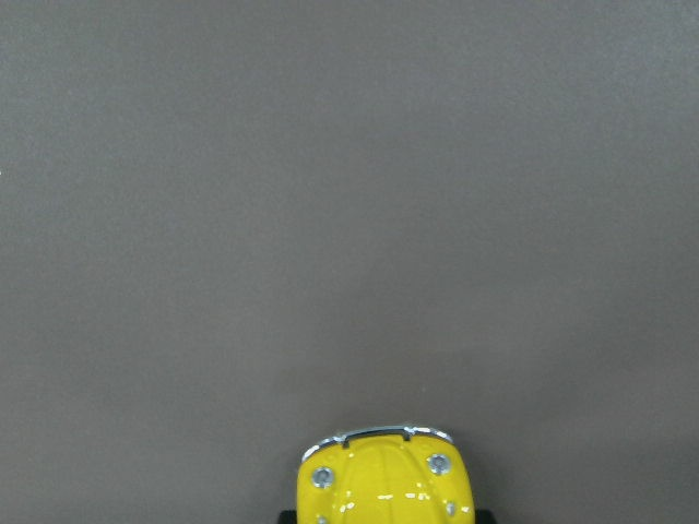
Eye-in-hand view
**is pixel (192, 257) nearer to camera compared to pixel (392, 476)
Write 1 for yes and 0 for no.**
0

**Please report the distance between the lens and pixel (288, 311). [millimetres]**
161

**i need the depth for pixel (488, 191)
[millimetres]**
165

